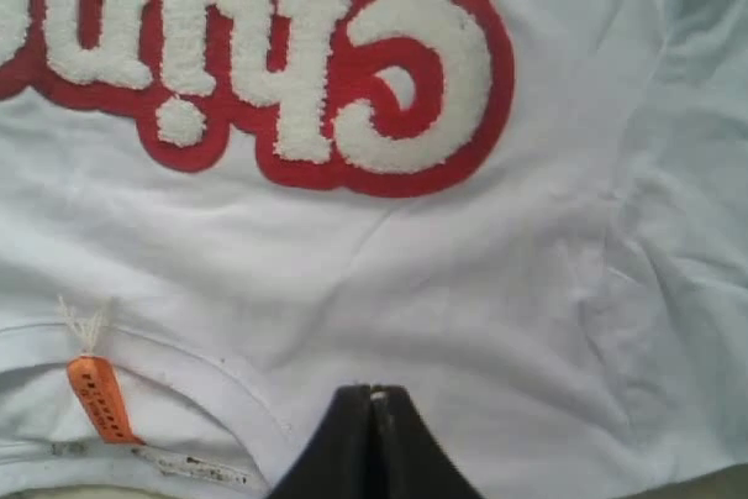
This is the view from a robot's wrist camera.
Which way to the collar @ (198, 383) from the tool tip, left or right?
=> left
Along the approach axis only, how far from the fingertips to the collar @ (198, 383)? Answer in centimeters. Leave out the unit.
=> 14.0
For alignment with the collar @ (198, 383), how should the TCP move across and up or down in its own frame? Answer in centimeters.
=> 7.9 to the left; 7.4 down
